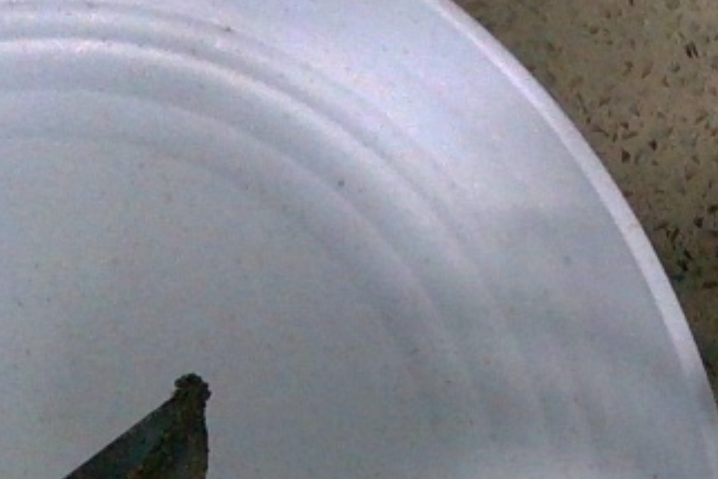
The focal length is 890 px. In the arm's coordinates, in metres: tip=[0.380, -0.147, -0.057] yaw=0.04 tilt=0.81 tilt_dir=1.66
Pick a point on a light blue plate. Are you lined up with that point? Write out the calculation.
Light blue plate: at (112, 256)
Where the gripper would land, going straight down: (558, 432)
Offset right in the image ~ -0.069 m
Offset up in the image ~ 0.027 m
Image right, in the arm's axes = (cos(yaw), sin(yaw)) = (cos(0.04), sin(0.04)) = (0.999, 0.040)
Image up, in the arm's axes = (-sin(yaw), cos(yaw)) = (-0.040, 0.999)
Move = offset right * image right + offset up * image up = -0.069 * (0.999, 0.040) + 0.027 * (-0.040, 0.999) = (-0.070, 0.024) m
Goal = tip + move = (0.380, -0.147) + (-0.070, 0.024) = (0.310, -0.123) m
Distance to move = sqrt((-0.070)**2 + 0.024**2) = 0.074 m
Lined up (within 0.02 m)? 0.074 >= 0.02, so no
